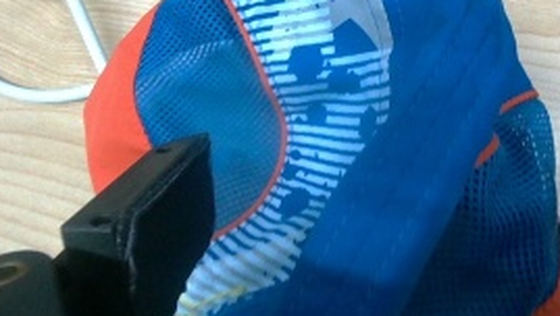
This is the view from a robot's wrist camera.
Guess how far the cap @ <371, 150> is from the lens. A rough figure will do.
0.08 meters.
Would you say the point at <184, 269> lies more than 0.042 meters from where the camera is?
Yes.
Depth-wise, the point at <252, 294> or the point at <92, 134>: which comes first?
The point at <252, 294>.
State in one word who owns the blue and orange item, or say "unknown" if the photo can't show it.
Unknown
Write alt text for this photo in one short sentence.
A blue and orange fabric item with mesh panels and a striped pattern lies on a light wooden surface beside a black gripper.
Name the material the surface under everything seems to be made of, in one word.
Wood
